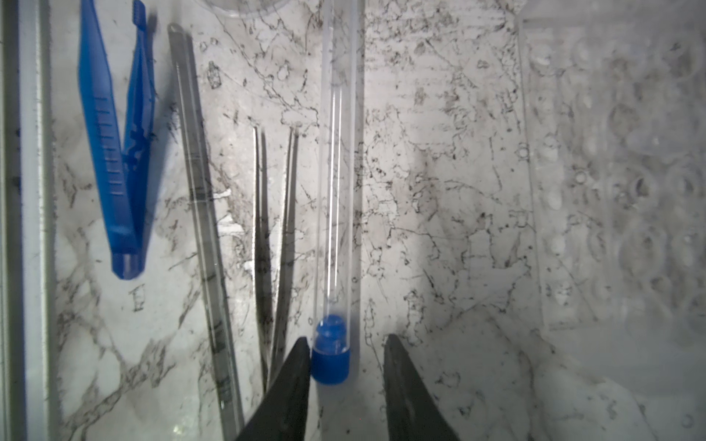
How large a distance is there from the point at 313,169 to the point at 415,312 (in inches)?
2.87

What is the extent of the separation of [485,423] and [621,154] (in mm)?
125

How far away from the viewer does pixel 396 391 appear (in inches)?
2.96

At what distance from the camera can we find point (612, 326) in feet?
0.353

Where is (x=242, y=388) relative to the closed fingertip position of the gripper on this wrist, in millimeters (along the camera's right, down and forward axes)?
(-42, 20, 11)

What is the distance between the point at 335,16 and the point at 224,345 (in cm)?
14.2

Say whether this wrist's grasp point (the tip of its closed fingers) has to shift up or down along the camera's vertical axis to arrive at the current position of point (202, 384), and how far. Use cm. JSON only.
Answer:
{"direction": "down", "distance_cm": 1.8}

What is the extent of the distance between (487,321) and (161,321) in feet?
0.459

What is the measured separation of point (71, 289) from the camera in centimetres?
10.5

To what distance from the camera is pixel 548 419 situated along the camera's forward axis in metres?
0.107

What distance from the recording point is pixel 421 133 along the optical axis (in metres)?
0.108

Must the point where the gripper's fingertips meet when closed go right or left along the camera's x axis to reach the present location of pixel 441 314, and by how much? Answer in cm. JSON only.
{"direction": "right", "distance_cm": 4.4}

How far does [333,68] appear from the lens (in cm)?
10.8

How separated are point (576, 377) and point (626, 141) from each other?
99mm

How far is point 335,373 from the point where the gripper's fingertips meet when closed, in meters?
0.007

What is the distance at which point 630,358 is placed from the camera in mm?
108

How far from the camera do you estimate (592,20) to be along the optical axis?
10.9 cm

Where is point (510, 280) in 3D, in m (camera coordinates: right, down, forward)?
(0.073, 0.028, 0.108)

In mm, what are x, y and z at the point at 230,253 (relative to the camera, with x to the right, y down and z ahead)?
(-48, 17, 106)

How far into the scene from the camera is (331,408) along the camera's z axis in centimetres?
10.6

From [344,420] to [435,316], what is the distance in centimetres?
5.7

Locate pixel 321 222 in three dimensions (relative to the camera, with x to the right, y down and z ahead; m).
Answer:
(-0.009, 0.004, 0.107)
